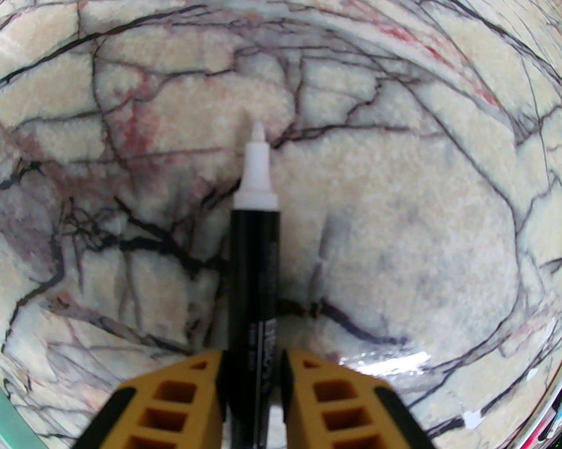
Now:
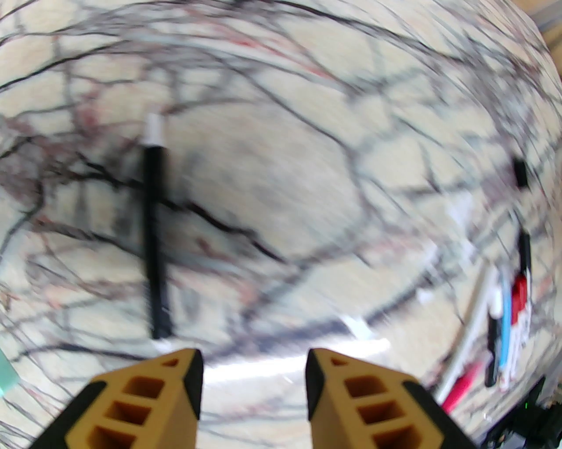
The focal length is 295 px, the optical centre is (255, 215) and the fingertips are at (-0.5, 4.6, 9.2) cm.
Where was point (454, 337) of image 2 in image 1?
[536, 404]
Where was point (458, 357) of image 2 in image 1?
[534, 423]
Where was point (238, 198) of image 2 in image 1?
[395, 294]
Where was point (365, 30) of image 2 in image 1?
[515, 46]
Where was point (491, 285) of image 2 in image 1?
out of view
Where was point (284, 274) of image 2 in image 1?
[428, 384]
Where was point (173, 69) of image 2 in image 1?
[291, 59]
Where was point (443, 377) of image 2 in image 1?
[515, 442]
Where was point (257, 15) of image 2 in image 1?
out of view
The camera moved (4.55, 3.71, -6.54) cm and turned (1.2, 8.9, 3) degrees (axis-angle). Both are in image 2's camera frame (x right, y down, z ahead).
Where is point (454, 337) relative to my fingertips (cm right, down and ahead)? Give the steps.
Same point in image 1: (536, 404)
Lens distortion: too large to triangulate
Depth by eye ≈ 18.5 cm
Right of the camera ≈ 16.8 cm
Down from the camera ≈ 10.3 cm
Offset = (right, down, depth) - fingertips = (16.8, 10.3, 18.5) - (-0.5, 4.6, 9.2) = (17.3, 5.7, 9.3) cm
Between the fingers? no
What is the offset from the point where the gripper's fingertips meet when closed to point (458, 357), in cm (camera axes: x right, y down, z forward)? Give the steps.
Same point in image 1: (534, 423)
Lens distortion: too large to triangulate
Depth by eye ≈ 17.3 cm
Right of the camera ≈ 16.8 cm
Down from the camera ≈ 11.8 cm
Offset = (right, down, depth) - fingertips = (16.8, 11.8, 17.3) - (-0.5, 4.6, 9.2) = (17.3, 7.2, 8.1) cm
Between the fingers? no
